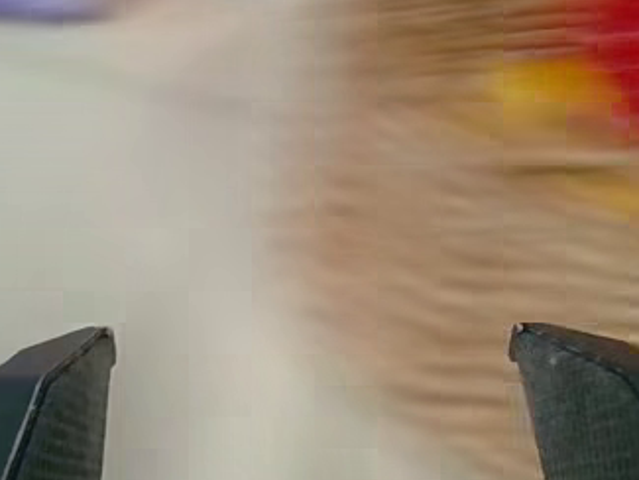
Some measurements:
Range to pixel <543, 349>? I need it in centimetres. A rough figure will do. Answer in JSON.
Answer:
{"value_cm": 10}
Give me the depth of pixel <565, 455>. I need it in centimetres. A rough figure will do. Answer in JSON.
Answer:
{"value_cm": 9}
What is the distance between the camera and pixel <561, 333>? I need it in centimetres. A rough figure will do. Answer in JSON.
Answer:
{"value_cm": 10}
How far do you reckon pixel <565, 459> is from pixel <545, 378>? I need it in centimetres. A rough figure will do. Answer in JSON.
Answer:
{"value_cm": 1}
